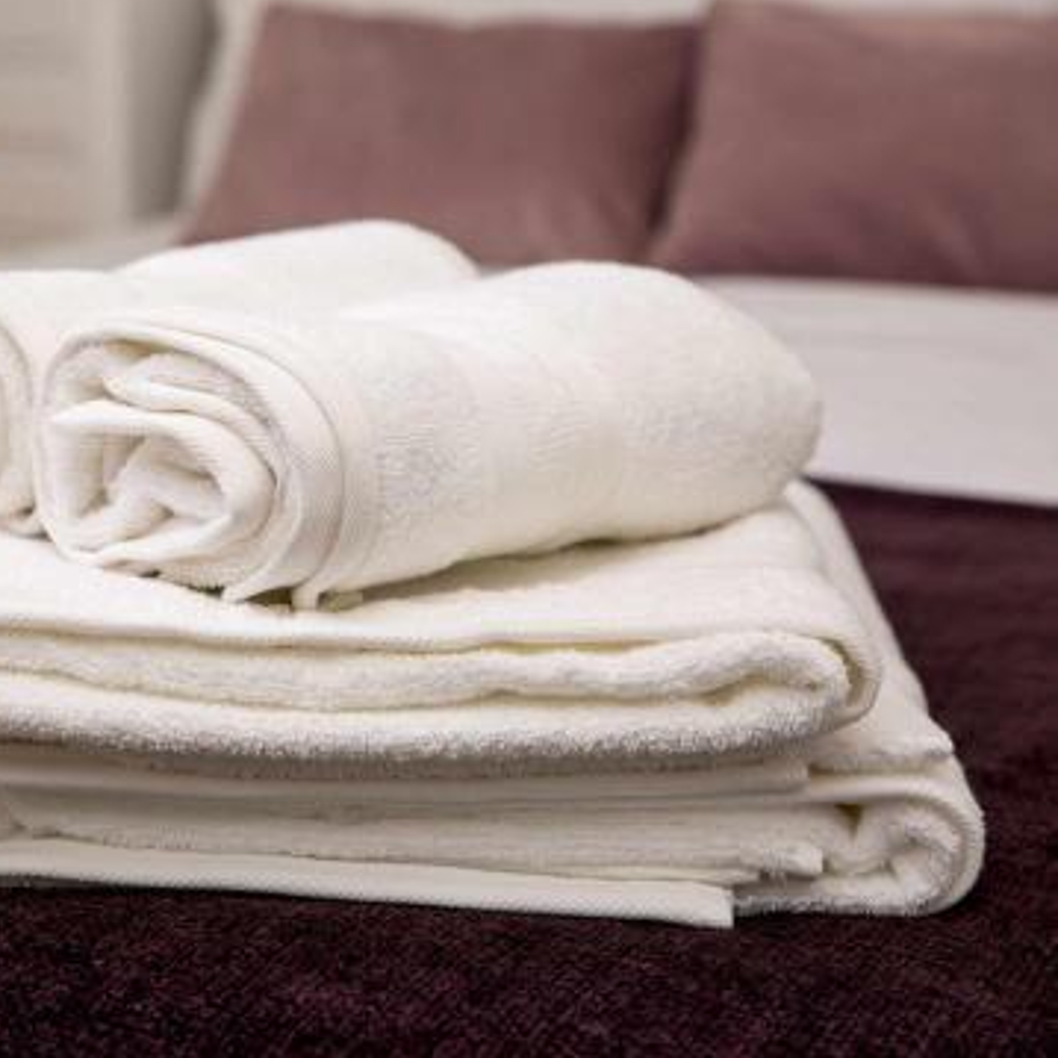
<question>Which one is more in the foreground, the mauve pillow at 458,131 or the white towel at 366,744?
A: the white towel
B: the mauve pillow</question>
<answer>A</answer>
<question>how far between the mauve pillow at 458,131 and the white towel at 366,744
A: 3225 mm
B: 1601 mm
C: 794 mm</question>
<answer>B</answer>
